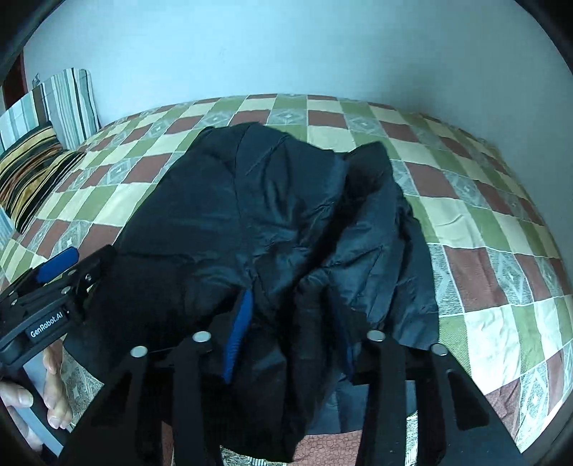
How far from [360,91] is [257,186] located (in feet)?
2.16

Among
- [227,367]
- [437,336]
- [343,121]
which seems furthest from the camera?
[343,121]

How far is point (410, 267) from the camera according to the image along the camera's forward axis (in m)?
0.16

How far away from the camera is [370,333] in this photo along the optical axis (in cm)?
7.3

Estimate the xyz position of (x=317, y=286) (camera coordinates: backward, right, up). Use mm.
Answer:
(-124, 16, -26)

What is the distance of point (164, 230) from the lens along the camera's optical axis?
0.429 ft

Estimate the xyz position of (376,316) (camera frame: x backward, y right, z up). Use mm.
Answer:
(-137, 59, -52)

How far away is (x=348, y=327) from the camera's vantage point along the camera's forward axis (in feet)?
0.26

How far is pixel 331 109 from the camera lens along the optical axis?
506mm

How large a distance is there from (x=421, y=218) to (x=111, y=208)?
525mm

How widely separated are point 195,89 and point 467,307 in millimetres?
933

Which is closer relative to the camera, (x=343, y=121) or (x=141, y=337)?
(x=141, y=337)

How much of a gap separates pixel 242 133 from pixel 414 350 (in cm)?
20.9

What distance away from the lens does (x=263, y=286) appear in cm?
12.8

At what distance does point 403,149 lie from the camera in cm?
39.7

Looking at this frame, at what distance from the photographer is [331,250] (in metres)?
0.14

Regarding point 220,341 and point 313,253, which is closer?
point 220,341
